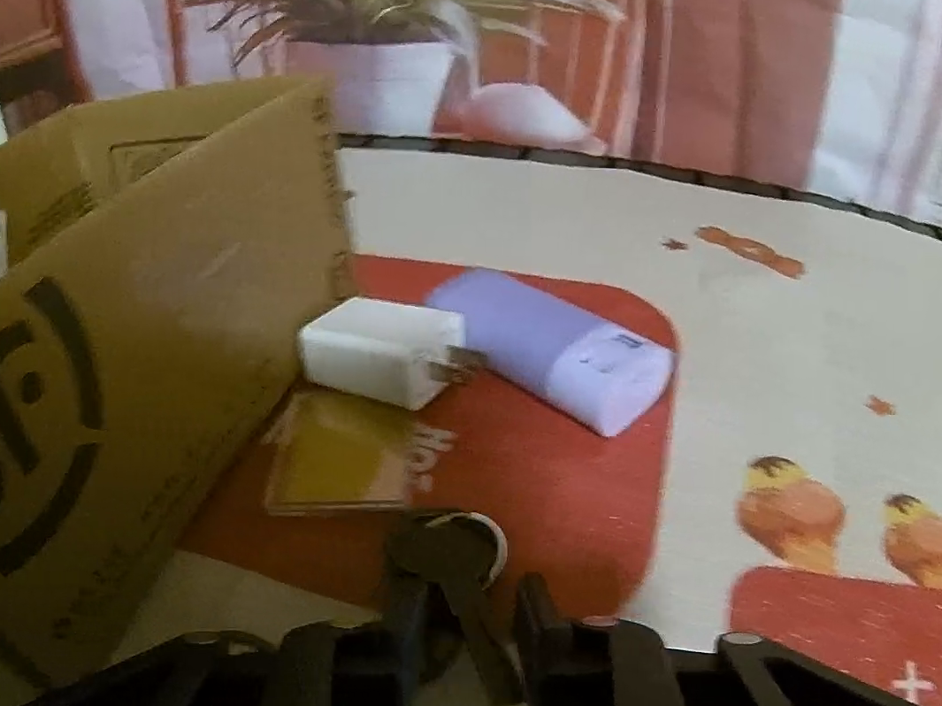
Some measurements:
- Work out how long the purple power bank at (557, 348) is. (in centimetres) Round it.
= 9
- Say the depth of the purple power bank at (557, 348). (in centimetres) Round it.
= 22
